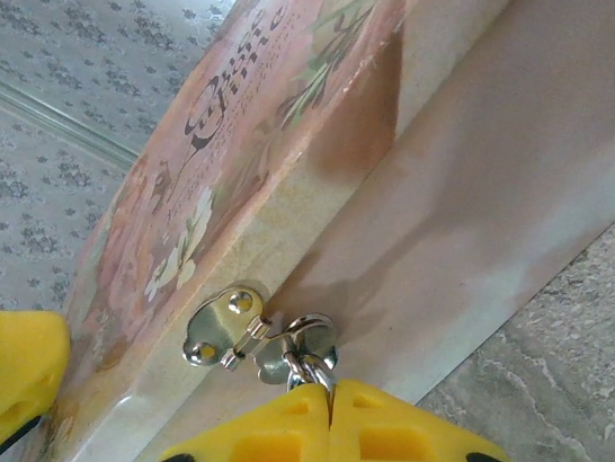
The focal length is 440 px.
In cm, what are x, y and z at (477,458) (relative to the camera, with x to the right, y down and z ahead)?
(2.4, 3.2, 6.1)

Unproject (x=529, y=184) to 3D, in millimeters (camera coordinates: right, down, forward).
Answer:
(48, -10, 92)

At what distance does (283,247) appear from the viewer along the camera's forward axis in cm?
8.0

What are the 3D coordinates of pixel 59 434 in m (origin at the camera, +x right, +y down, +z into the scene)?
(-0.071, 0.058, 0.127)

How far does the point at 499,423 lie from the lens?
11.3cm

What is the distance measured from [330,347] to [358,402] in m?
0.021

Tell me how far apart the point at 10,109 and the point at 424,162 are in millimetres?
728

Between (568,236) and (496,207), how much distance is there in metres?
0.029

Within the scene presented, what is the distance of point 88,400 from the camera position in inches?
4.71

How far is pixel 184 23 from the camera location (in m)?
0.470

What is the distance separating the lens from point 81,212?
0.661 meters

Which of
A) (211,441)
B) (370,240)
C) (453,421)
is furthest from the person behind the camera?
(453,421)

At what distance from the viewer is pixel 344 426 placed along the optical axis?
0.071 meters

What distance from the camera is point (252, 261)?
3.19 inches

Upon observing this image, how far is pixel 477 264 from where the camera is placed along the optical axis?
0.338 ft

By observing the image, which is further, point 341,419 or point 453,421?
point 453,421

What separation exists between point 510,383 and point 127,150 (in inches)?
27.82

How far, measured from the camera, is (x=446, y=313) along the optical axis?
0.366ft

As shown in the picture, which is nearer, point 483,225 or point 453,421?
point 483,225

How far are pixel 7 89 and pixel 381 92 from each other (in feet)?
2.388

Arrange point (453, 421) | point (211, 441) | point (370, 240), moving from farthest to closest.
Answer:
point (453, 421) > point (370, 240) > point (211, 441)

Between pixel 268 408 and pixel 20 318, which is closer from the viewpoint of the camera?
pixel 268 408

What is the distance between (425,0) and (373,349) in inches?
3.14
